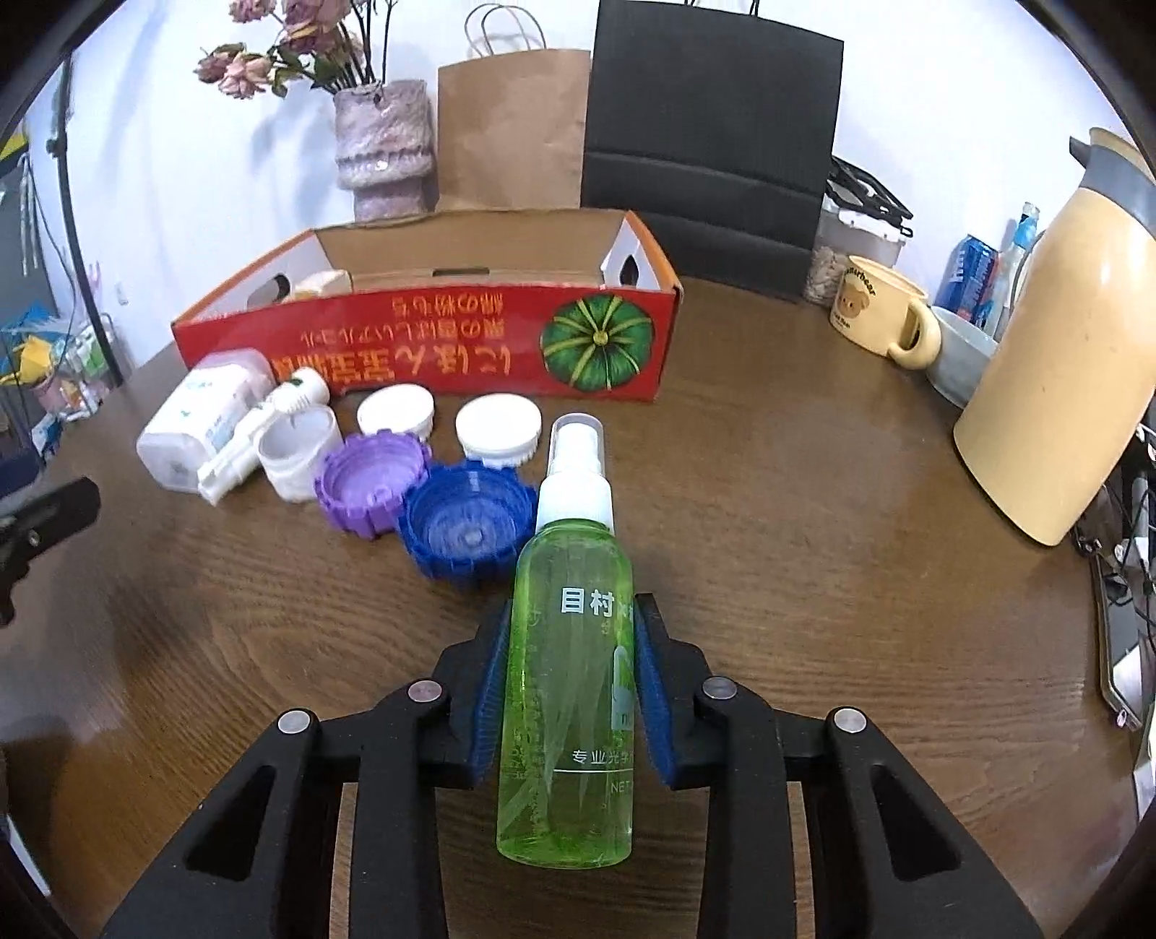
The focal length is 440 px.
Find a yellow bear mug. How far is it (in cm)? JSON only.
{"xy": [881, 311], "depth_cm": 31.8}
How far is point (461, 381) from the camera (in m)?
0.239
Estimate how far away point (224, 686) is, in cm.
12.0
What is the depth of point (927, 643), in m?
0.145
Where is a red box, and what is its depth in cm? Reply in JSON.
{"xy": [560, 301], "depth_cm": 20.2}
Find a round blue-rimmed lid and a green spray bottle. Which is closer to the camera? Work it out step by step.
Round blue-rimmed lid: pixel (467, 523), depth: about 16.3 cm
Green spray bottle: pixel (568, 721), depth: about 8.6 cm
Compare the depths: 8.6 < 16.3
Closer: green spray bottle
